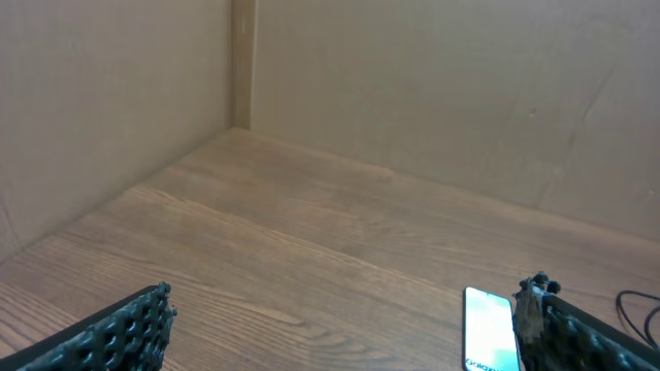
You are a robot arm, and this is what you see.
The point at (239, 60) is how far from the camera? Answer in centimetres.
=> 93.1 cm
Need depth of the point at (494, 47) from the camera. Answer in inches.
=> 28.4 in
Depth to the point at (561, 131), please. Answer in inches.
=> 29.5 in
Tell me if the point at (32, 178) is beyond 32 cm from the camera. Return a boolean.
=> True
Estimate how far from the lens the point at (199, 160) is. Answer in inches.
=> 32.8 in
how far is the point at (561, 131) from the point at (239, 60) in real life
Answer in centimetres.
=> 82.7 cm
